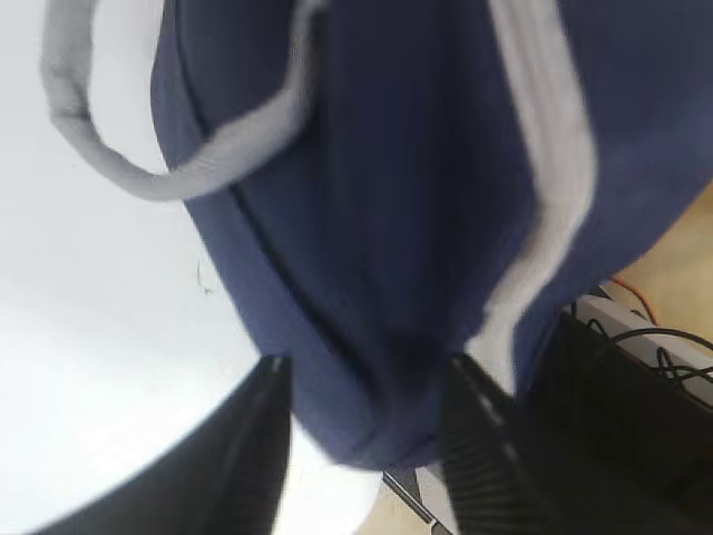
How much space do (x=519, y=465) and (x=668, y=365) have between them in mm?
730

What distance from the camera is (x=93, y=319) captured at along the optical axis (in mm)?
319

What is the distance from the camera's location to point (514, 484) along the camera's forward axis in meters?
0.073

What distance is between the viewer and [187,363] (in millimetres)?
326

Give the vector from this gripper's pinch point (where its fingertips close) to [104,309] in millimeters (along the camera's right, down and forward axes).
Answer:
(-149, 0, 200)

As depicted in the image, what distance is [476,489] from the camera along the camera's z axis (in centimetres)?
9.2

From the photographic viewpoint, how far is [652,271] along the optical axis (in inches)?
48.14

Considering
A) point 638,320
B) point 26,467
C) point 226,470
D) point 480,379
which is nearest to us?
point 226,470

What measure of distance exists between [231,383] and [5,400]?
12.6 centimetres

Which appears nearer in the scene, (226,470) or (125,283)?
(226,470)

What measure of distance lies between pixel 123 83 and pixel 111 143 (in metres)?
0.036

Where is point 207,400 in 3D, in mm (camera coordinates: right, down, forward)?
(-88, 91, 328)

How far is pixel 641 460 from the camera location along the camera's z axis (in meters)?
0.571

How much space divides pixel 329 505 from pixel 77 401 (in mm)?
162

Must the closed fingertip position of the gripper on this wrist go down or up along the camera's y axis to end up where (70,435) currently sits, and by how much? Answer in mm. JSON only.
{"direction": "down", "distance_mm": 72}

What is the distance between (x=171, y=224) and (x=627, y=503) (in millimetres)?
298

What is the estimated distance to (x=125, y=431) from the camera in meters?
0.322

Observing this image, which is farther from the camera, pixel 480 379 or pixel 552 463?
pixel 480 379

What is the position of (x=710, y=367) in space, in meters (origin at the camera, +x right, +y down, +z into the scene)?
(0.401, 0.134, 0.626)

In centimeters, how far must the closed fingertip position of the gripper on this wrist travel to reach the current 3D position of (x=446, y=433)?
1.8

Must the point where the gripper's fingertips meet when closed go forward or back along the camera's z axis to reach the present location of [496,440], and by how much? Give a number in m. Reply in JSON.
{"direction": "back", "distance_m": 0.036}

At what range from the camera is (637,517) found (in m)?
0.064

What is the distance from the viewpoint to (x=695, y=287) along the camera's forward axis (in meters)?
1.242

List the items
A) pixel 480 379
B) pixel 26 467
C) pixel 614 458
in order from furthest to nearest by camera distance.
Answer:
1. pixel 614 458
2. pixel 26 467
3. pixel 480 379

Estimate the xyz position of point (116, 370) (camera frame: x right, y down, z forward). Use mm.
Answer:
(-139, 71, 321)
